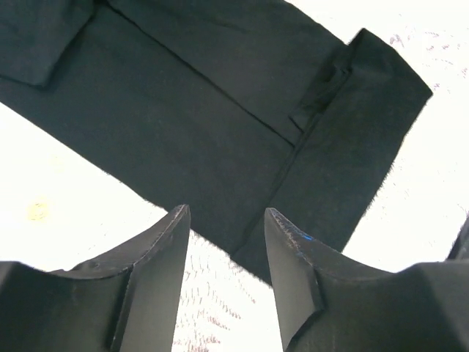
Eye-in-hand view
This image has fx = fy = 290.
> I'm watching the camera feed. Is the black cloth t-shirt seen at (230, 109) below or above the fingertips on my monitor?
above
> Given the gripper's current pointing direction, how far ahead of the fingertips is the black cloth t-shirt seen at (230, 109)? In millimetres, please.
136 mm
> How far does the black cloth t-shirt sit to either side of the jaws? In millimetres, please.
2 mm to the right
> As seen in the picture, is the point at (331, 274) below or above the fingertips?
below
